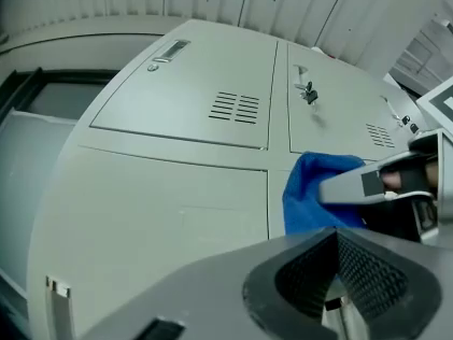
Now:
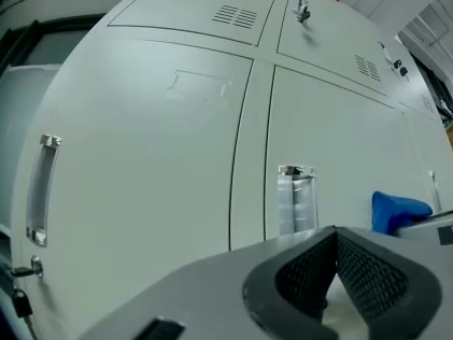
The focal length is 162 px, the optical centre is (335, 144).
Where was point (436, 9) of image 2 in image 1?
[418, 37]
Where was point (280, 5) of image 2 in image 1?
[281, 82]
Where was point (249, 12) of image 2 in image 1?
[249, 98]
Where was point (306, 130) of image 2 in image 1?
hidden
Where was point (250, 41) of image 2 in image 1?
[257, 143]
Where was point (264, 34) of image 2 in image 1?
[271, 129]
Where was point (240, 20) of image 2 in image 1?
[242, 113]
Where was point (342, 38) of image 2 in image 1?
[349, 106]
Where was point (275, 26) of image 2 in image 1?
[281, 113]
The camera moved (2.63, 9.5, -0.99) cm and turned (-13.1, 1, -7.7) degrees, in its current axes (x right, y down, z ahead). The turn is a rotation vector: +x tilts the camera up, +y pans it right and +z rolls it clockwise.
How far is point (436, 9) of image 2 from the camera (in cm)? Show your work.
Match in image 1: (418, 37)
Lens distortion: too large to triangulate
Estimated depth ≈ 311.3 cm
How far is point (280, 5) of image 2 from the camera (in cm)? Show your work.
Match in image 1: (281, 82)
Lens distortion: too large to triangulate
Estimated depth ≈ 28.2 cm
